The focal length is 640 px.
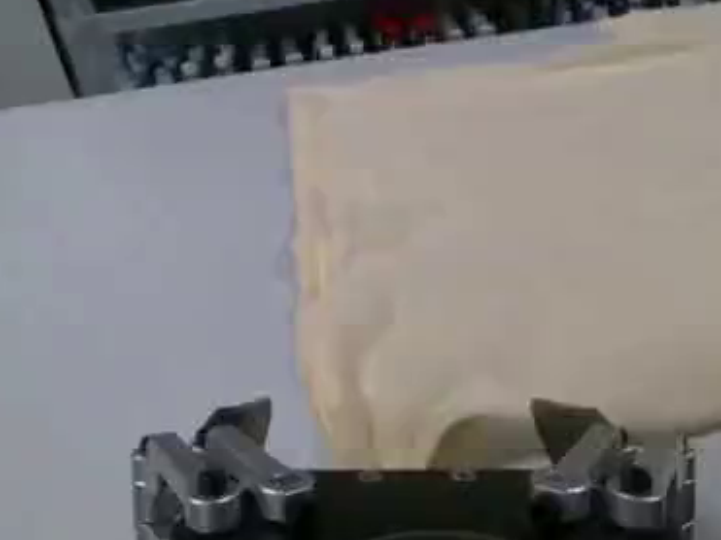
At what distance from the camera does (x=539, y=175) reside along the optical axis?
1.395 ft

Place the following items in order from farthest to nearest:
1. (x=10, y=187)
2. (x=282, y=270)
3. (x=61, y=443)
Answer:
(x=10, y=187) > (x=282, y=270) > (x=61, y=443)

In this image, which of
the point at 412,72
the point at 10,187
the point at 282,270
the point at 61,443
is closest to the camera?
the point at 61,443

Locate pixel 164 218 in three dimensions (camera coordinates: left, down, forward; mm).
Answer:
(134, -35, 437)

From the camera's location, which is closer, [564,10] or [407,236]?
[407,236]

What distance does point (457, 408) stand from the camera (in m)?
0.274

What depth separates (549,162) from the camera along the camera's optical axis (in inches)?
17.25

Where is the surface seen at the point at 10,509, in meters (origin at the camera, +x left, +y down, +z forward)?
(0.140, 0.096, 0.259)

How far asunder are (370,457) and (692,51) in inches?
20.18

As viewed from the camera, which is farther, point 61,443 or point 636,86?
point 636,86

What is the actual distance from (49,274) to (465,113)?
0.331 metres

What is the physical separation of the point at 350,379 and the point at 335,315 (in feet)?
0.156

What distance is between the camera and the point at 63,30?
47.29 inches

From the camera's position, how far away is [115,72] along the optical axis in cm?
145.0

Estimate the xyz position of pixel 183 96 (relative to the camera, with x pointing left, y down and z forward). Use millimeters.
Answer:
(175, -172, 631)

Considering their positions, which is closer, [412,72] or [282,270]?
[282,270]

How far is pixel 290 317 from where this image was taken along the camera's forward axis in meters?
0.337

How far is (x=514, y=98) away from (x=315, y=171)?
0.626 ft

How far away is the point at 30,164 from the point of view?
1.761ft

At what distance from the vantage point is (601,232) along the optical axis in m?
0.366

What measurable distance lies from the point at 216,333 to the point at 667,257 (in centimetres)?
24.2

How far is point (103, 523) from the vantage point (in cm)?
24.9
